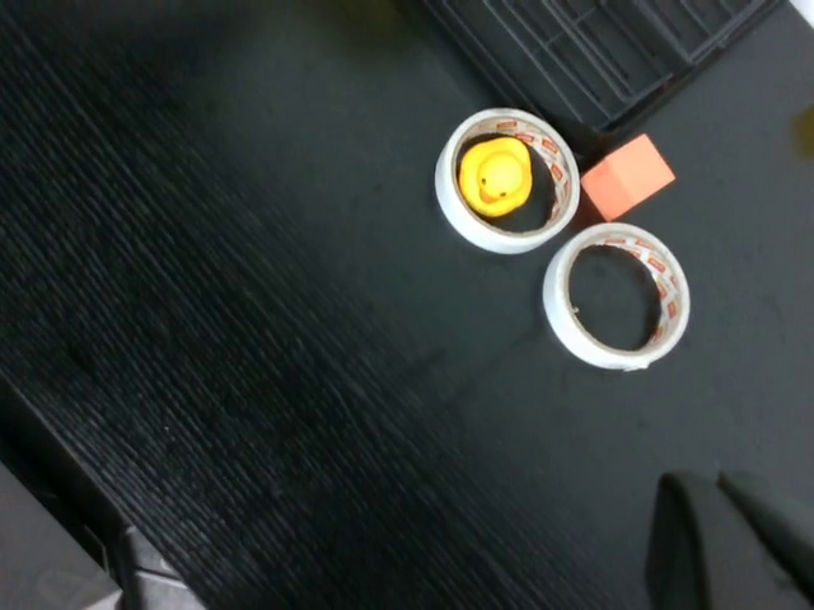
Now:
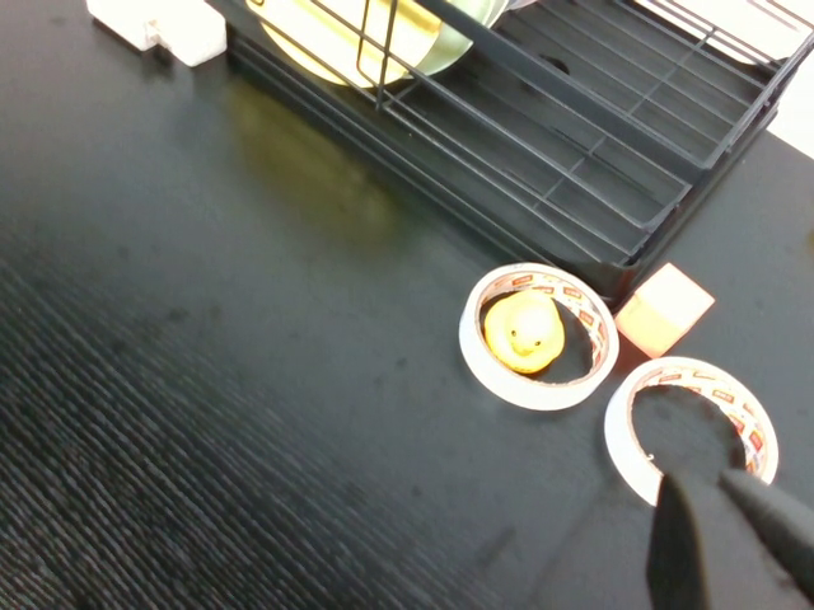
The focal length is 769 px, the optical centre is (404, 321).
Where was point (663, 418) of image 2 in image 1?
[598, 276]
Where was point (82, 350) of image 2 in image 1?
[83, 124]
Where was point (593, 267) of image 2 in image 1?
[574, 125]
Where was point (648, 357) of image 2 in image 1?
[602, 218]
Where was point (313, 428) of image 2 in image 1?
[288, 236]
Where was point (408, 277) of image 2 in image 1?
[399, 103]
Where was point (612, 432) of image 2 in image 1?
[550, 282]
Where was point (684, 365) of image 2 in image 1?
[630, 232]
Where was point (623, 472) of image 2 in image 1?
[551, 318]
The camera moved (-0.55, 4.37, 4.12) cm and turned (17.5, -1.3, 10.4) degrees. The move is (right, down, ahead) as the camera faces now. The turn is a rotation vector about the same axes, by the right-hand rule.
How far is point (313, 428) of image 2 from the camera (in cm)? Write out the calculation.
Match in image 1: (288, 236)
Lens distortion: small
Without the rotation = (288, 236) rotated by (-17.5, 1.3, -10.4) degrees = (312, 493)
Shift in y = 493 - 428 = 65 px
Pixels from centre = 493 - 321 = 172 px
Depth = (focal length * move down - pixels from centre * move ahead) / shift = (769 * 4.37 - 172 * 4.12) / 65 = (3360.53 - 708.64) / 65 = 2651.89 / 65 = 40.8 cm
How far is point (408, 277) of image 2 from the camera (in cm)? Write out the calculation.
Match in image 1: (399, 103)
Lens distortion: small
Without the rotation = (399, 103) rotated by (-17.5, 1.3, -10.4) degrees = (399, 345)
Shift in y = 345 - 277 = 68 px
Pixels from centre = 345 - 321 = 24 px
Depth = (focal length * move down - pixels from centre * move ahead) / shift = (769 * 4.37 - 24 * 4.12) / 68 = (3360.53 - 98.88) / 68 = 3261.65 / 68 = 48.0 cm
